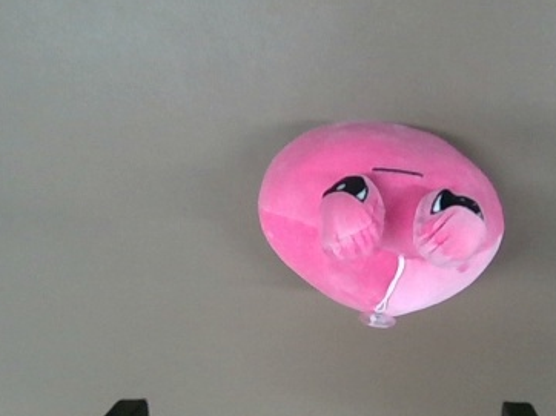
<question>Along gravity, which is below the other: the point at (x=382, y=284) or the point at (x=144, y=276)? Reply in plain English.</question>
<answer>The one that's lower is the point at (x=144, y=276).</answer>
